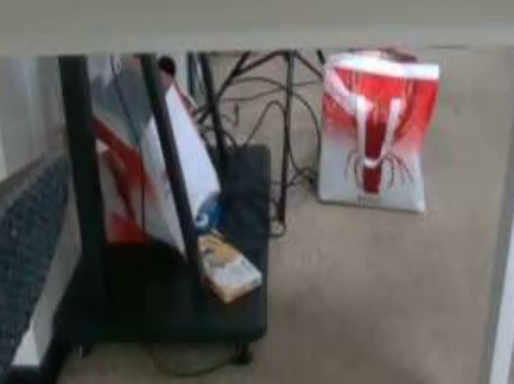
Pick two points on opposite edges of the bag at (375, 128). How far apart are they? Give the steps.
Actual size ≈ 26.7 cm
Edge pixels: (322, 122), (424, 134)
Size in the image = √((424 - 322)² + (134 - 122)²) = 103 px
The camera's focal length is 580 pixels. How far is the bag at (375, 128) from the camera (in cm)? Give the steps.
Distance from the camera = focal length · actual size / size in the image = 580 · 26.7 / 103 = 150.3 cm
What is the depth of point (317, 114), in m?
2.065
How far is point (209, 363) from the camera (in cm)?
114.8
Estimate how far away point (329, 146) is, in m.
1.567
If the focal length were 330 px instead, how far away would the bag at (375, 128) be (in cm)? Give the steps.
Distance from the camera = focal length · actual size / size in the image = 330 · 26.7 / 103 = 85.5 cm
